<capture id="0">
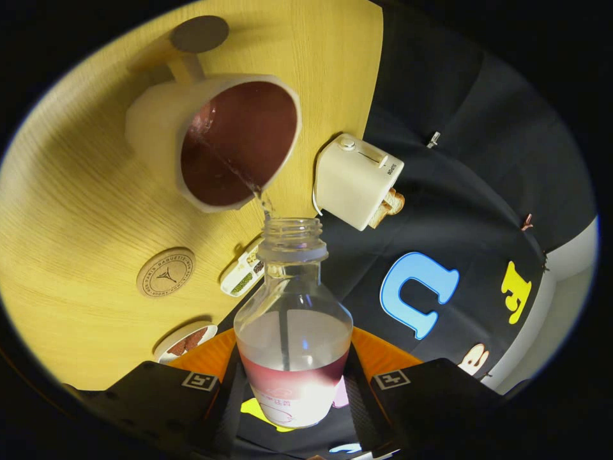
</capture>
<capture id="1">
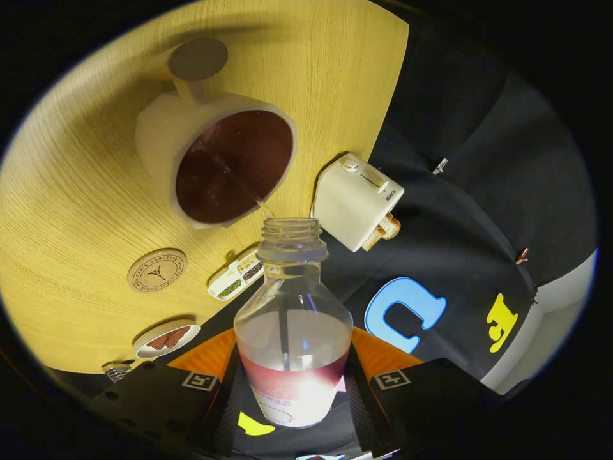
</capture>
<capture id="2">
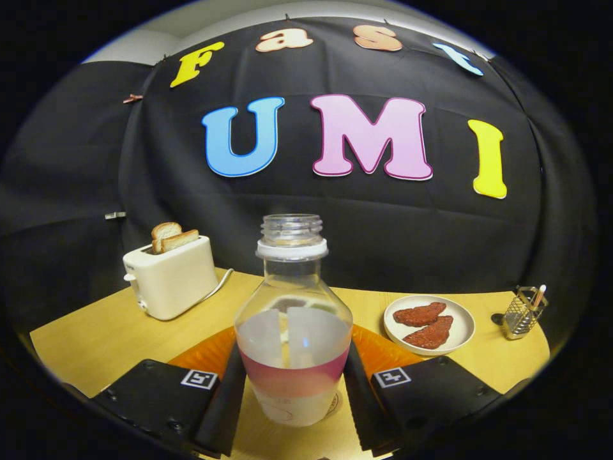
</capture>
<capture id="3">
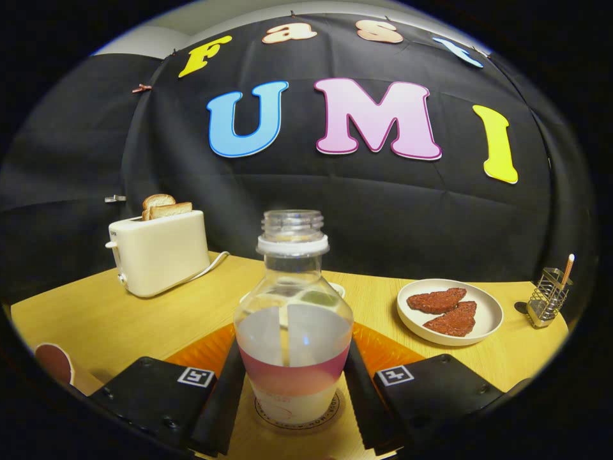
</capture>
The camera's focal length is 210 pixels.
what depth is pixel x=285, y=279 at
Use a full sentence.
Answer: Measured from the camera, pixel x=285, y=279 is 9 centimetres away.
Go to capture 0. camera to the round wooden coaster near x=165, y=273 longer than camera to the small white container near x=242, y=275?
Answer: nope
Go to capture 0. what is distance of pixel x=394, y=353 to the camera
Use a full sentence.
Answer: Pixel x=394, y=353 lies at roughly 9 centimetres from the camera.
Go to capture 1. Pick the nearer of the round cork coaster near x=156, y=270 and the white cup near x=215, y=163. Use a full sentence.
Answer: When the round cork coaster near x=156, y=270 and the white cup near x=215, y=163 are compared by distance to the camera, the closer is the white cup.
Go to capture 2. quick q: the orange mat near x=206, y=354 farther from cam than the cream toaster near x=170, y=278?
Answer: nope
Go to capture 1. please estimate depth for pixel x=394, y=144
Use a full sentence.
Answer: The camera depth at pixel x=394, y=144 is 93 centimetres.
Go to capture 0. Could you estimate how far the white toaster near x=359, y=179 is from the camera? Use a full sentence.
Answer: The estimated depth of the white toaster near x=359, y=179 from the camera is 38 centimetres.
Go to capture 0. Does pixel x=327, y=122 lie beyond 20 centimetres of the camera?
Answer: yep
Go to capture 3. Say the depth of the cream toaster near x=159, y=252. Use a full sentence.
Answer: The range from the camera to the cream toaster near x=159, y=252 is 32 centimetres.
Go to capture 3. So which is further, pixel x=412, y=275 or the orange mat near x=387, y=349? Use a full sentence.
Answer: As for pixel x=412, y=275 and the orange mat near x=387, y=349, the farther away is pixel x=412, y=275.
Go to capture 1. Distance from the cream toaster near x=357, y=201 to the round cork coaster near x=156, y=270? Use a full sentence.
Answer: The segment joining the round cork coaster near x=156, y=270 and the cream toaster near x=357, y=201 has a length of 37 centimetres.
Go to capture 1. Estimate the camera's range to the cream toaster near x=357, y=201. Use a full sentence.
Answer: The z-distance from the camera to the cream toaster near x=357, y=201 is 39 centimetres.
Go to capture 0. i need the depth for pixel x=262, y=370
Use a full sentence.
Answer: In camera coordinates, pixel x=262, y=370 has a depth of 8 centimetres.
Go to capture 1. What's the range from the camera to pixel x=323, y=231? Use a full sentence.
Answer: The camera is separated from pixel x=323, y=231 by 77 centimetres.
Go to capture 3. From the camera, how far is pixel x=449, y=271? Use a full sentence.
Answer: Pixel x=449, y=271 sits 49 centimetres from the camera.
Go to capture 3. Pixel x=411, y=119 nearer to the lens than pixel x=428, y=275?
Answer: yep
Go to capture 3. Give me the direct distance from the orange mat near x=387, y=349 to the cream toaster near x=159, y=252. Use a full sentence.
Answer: The real-world distance between the orange mat near x=387, y=349 and the cream toaster near x=159, y=252 is approximately 40 centimetres.
